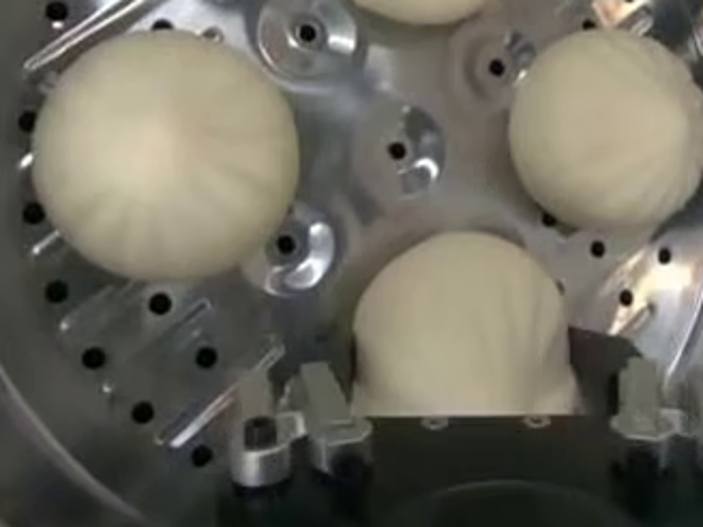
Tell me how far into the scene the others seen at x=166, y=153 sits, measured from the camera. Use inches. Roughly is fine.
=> 7 inches
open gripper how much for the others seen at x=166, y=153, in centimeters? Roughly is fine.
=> 7 centimeters
